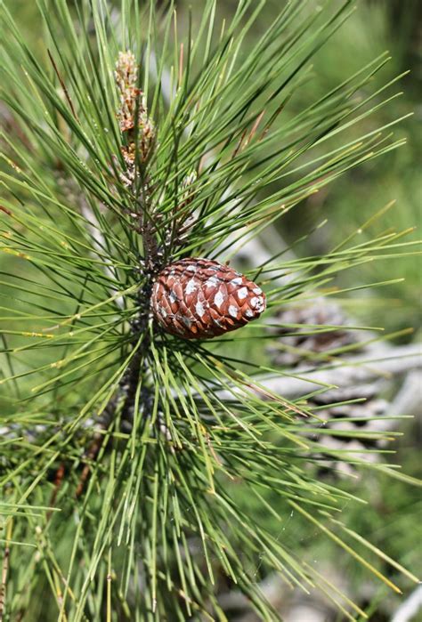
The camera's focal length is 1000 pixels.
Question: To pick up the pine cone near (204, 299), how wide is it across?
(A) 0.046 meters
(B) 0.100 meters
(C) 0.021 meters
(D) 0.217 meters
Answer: A

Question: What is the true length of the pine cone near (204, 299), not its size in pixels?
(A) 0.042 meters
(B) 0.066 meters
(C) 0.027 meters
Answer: B

